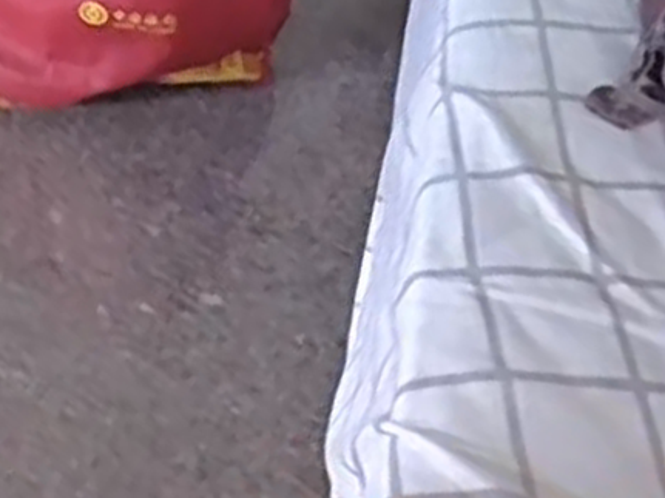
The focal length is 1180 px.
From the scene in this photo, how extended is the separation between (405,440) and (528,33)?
1.046 ft

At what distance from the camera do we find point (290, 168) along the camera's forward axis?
122.0 centimetres

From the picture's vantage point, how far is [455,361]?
579 mm

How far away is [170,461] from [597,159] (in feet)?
1.493

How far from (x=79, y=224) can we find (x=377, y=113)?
1.152 ft

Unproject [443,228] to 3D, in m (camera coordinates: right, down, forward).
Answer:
(0.060, -0.011, 0.639)

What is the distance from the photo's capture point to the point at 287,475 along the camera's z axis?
0.960m

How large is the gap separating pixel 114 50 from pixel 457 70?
0.534 metres

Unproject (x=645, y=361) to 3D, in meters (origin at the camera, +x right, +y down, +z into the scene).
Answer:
(0.152, 0.054, 0.587)

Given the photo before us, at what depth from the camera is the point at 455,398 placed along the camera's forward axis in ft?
1.856

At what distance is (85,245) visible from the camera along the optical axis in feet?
3.616

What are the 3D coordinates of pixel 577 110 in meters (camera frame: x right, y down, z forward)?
(0.146, -0.083, 0.704)

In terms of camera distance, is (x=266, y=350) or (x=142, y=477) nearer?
(x=142, y=477)

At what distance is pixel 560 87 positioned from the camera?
71.7 cm

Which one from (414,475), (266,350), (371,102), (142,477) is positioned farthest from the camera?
(371,102)

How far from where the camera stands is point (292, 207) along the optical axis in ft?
3.894

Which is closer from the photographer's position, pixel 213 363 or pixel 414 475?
pixel 414 475

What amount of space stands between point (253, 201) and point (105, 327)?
0.221 meters

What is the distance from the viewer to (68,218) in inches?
44.29

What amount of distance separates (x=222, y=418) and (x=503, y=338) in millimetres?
455

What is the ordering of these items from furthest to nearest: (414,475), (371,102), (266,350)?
(371,102), (266,350), (414,475)

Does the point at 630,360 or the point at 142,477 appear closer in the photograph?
the point at 630,360

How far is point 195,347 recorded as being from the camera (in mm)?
1041
